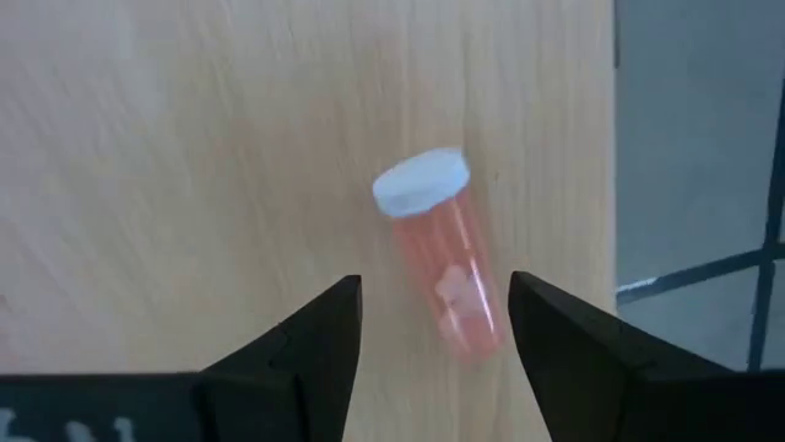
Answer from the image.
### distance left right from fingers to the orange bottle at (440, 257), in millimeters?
Right by 3 millimetres.

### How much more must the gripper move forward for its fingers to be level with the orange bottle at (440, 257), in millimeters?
21 millimetres.

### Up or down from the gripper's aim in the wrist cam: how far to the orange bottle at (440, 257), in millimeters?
Up by 1 millimetre.

